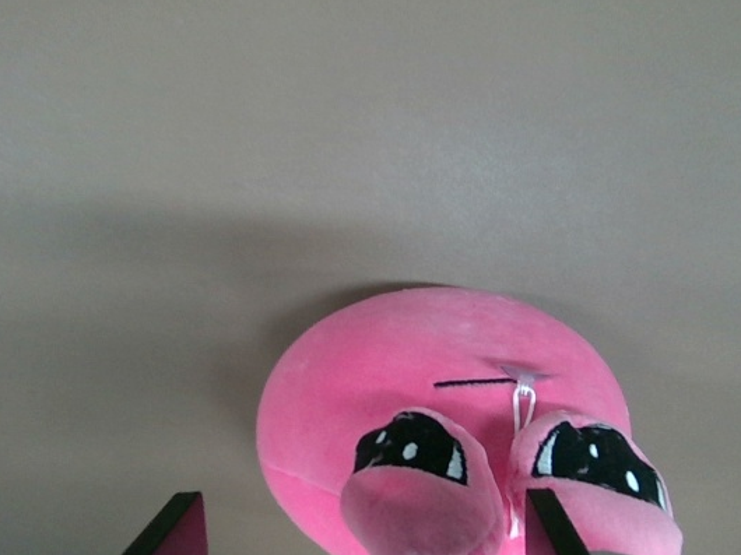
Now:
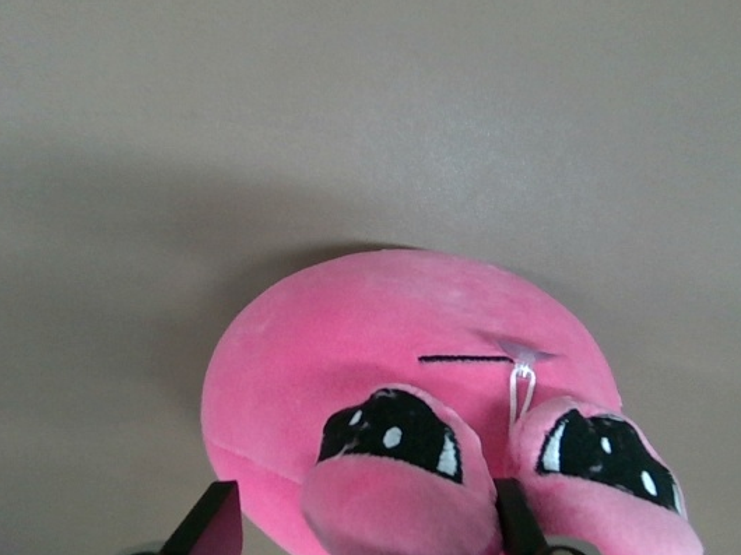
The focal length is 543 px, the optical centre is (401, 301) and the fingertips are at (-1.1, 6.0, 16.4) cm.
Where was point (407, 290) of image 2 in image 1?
[423, 325]
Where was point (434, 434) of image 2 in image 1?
[444, 446]
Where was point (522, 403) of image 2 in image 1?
[524, 417]
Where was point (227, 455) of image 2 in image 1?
[280, 475]
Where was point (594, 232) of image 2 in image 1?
[599, 255]
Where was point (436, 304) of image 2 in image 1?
[449, 336]
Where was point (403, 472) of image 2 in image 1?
[418, 477]
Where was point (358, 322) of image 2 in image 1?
[382, 356]
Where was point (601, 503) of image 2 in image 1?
[586, 499]
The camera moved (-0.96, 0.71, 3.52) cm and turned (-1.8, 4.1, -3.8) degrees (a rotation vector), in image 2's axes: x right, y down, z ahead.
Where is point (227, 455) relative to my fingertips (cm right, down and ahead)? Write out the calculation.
Same point in image 1: (280, 475)
Lens distortion: small
Without the rotation = (280, 475) rotated by (1.8, -4.1, 3.8) degrees = (229, 450)
Shift in y = 450 − 455 = -5 px, too small to triangulate
Depth by eye ≈ 22.4 cm
Right of the camera = (x − centre x) × depth ÷ focal length = (227 − 401) × 22.4 ÷ 543 = -7.2 cm
Down from the camera = (y − centre y) × depth ÷ focal length = (455 − 301) × 22.4 ÷ 543 = 6.4 cm
Offset = (right, down, depth) − fingertips = (-7.2, 6.4, 22.4) − (-1.1, 6.0, 16.4) = (-6.1, 0.4, 6.0) cm
Would closing now pinch that exact spot? no
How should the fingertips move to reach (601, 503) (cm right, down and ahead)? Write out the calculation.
Same point in image 1: (586, 499)
Lens distortion: small
Without the rotation = (586, 499) rotated by (1.8, -4.1, 3.8) degrees = (529, 486)
Shift in x = 529 − 601 = -72 px
Pixels from centre = 529 − 401 = 128 px
Depth = (focal length × move right − pixels from centre × move ahead) ÷ shift = (543 × (-0.96) − 128 × 3.52) ÷ (-72) = (-521.28 − 450.56) ÷ (-72) = -971.84 ÷ (-72) = 13.5 cm
Right of the camera = (x − centre x) × depth ÷ focal length = (601 − 401) × 13.5 ÷ 543 = 5.0 cm
Down from the camera = (y − centre y) × depth ÷ focal length = (503 − 301) × 13.5 ÷ 543 = 5.0 cm
Offset = (right, down, depth) − fingertips = (5.0, 5.0, 13.5) − (-1.1, 6.0, 16.4) = (6.1, -1.0, -2.9) cm
Would closing now pinch that exact spot? no
